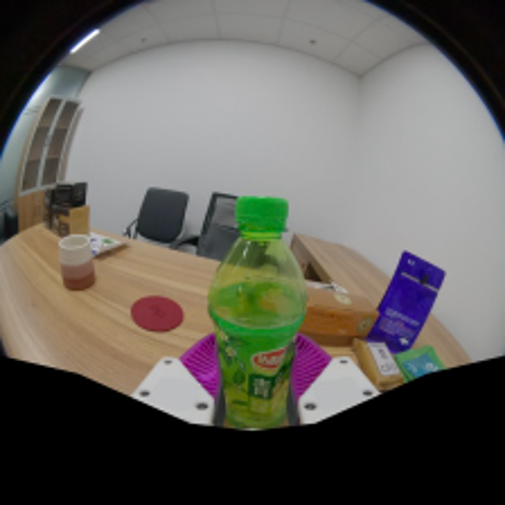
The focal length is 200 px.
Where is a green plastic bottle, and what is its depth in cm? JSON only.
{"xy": [258, 291], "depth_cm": 8.8}
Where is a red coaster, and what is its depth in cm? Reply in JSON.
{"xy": [149, 312], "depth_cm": 27.0}
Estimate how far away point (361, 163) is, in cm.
132.2
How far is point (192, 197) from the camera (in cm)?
151.1
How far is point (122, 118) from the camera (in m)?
1.225
